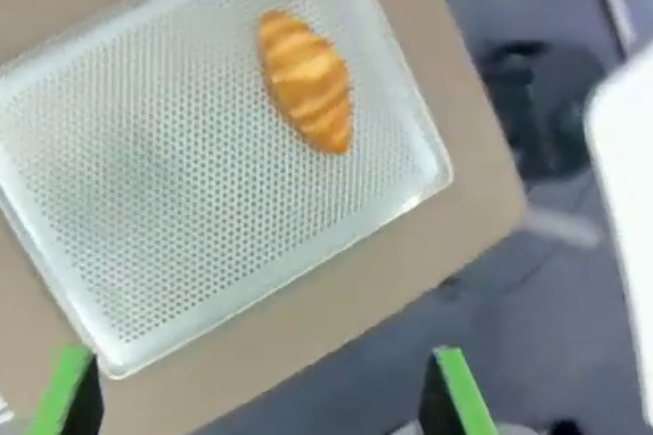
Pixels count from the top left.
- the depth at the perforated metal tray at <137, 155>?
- The camera is 51.9 cm from the perforated metal tray at <137, 155>.
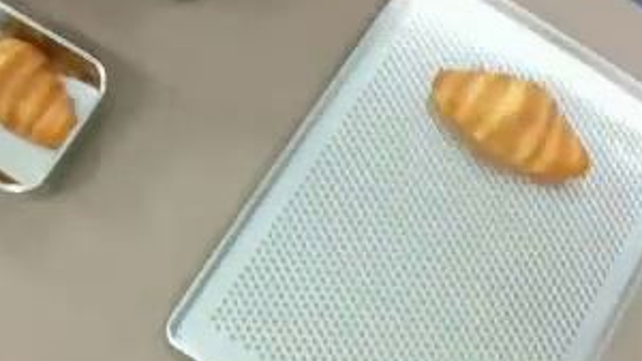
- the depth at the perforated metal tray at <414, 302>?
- The camera is 61.1 cm from the perforated metal tray at <414, 302>.
